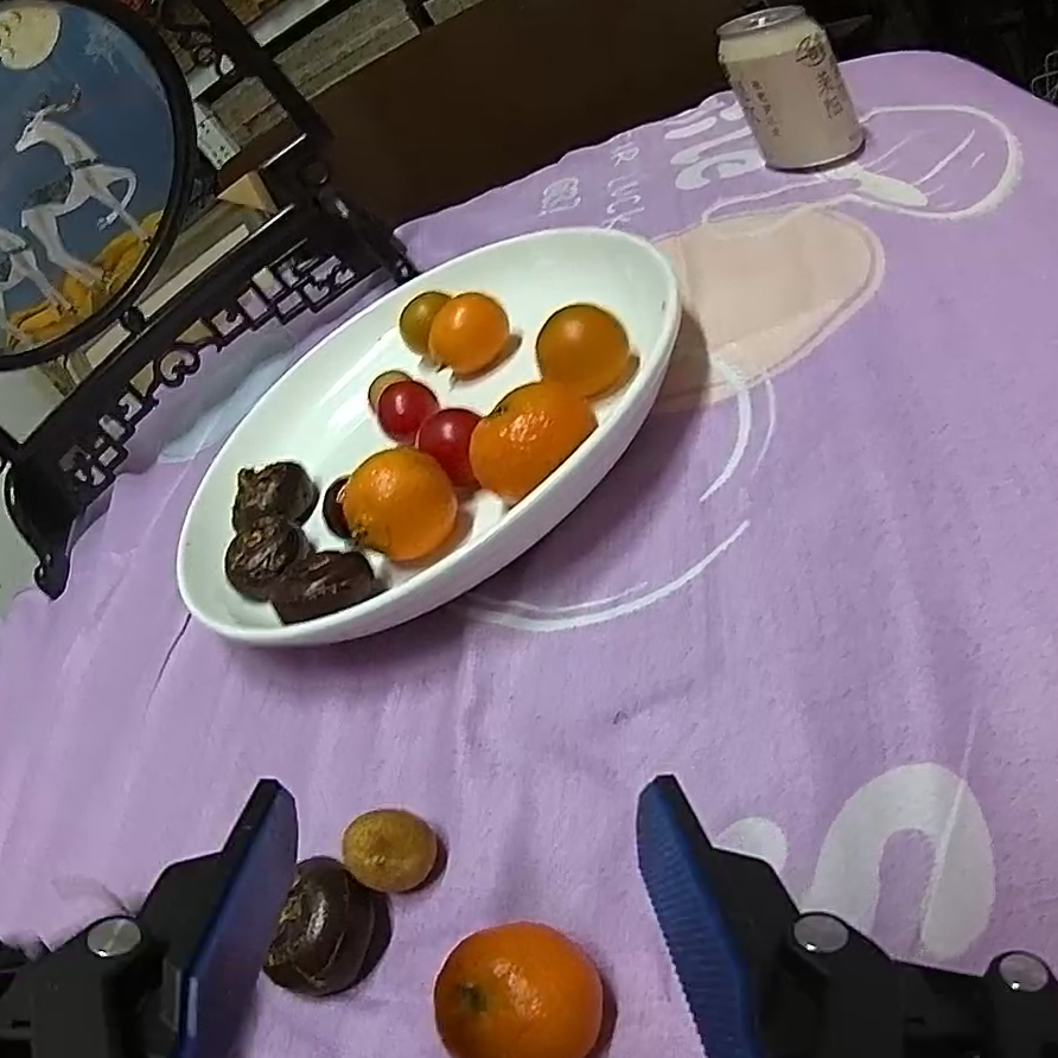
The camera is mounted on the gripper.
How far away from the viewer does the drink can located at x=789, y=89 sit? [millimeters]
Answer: 284 mm.
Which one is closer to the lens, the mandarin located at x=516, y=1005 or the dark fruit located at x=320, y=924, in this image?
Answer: The mandarin.
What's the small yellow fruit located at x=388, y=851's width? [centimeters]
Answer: 2.8 cm.
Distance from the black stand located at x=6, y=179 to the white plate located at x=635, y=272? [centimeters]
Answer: 44.2 cm.
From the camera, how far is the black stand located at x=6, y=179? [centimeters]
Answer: 37.4 cm.
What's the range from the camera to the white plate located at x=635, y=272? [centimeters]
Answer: 28.7 cm.
